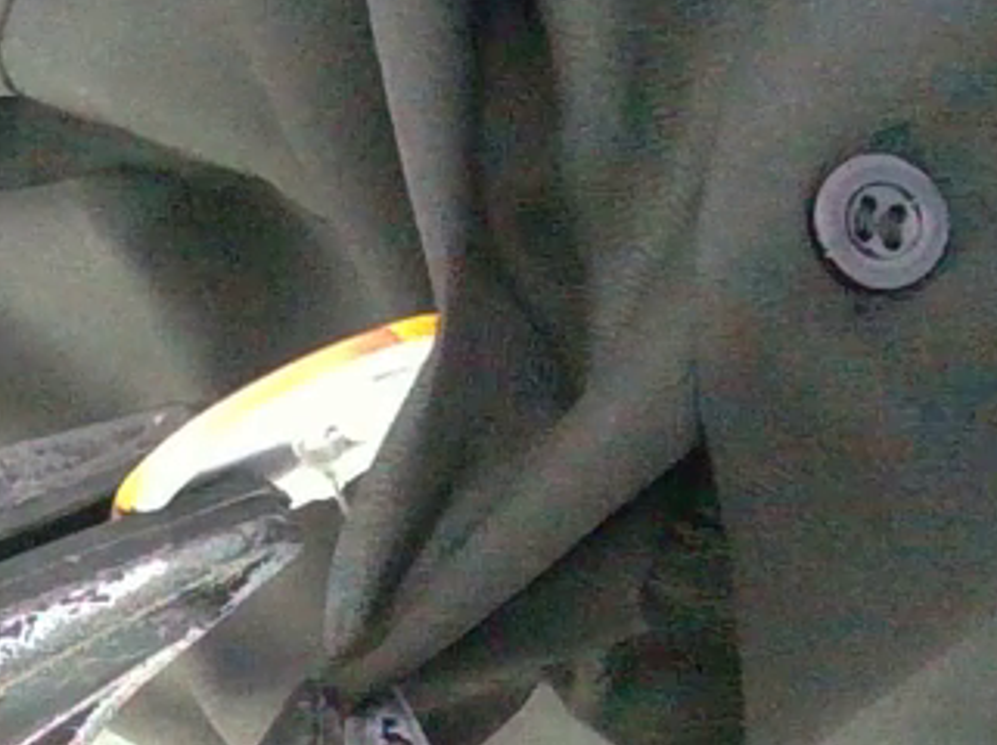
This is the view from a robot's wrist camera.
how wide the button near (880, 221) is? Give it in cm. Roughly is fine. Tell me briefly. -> Width-wise, the button near (880, 221) comes in at 1cm.
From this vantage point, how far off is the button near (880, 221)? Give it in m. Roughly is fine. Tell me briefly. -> The camera sees the button near (880, 221) at a depth of 0.12m.
